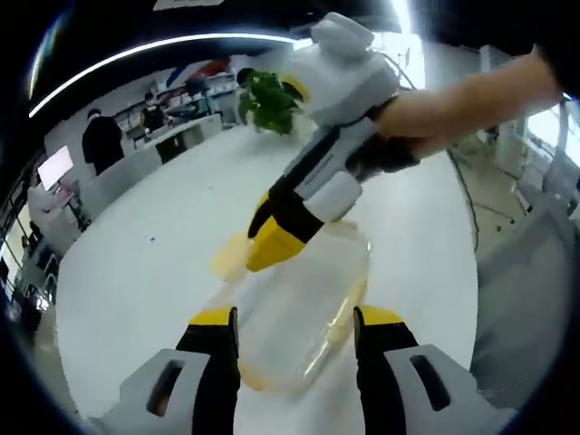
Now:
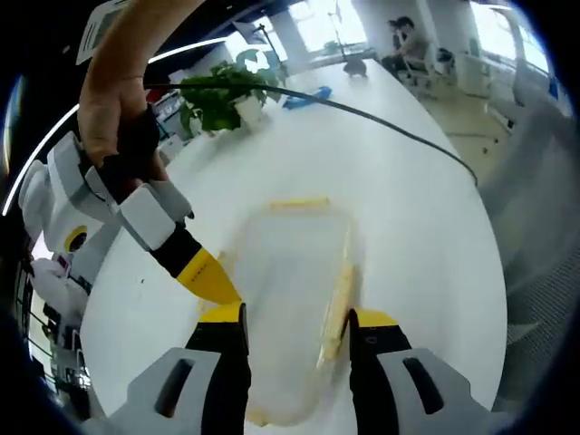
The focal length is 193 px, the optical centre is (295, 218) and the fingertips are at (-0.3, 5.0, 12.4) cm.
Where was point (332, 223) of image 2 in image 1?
[353, 247]
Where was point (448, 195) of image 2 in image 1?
[452, 254]
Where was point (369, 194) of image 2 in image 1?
[389, 233]
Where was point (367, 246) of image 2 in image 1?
[370, 277]
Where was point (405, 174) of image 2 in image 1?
[423, 225]
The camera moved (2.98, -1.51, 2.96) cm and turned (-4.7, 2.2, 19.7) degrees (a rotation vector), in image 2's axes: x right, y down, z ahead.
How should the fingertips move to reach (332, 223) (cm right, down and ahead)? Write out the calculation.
In image 1: (353, 247)
Lens distortion: too large to triangulate
Depth ≈ 23.5 cm
Right of the camera = (x − centre x) × depth / focal length = (332 − 295) × 23.5 / 193 = 4.5 cm
Down from the camera = (y − centre y) × depth / focal length = (223 − 218) × 23.5 / 193 = 0.6 cm
From the fingertips = (right, down, depth) − fingertips = (4.5, 0.6, 23.5) − (-0.3, 5.0, 12.4) = (4.8, -4.4, 11.1) cm
Between the fingers? no
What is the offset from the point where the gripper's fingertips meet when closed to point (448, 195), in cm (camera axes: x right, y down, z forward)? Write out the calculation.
In image 1: (452, 254)
Lens distortion: noticeable, but triangulation still works here
Corrected for the turn = (452, 254) rotated by (4.7, -2.2, -19.7) degrees = (440, 185)
Parallax in y = 185 − 195 = -10 px
Pixels from centre = 185 − 218 = -33 px
Depth = (focal length × move down − pixels from centre × move ahead) / parallax = (193 × (-1.51) − (-33) × 2.96) / (-10) = (-291.43 − (-97.68)) / (-10) = -193.75 / (-10) = 19.4 cm
Right of the camera ≈ 20.1 cm
Down from the camera ≈ -3.1 cm
From the fingertips = (right, down, depth) − fingertips = (20.1, -3.1, 19.4) − (-0.3, 5.0, 12.4) = (20.4, -8.1, 7.0) cm
Between the fingers? no
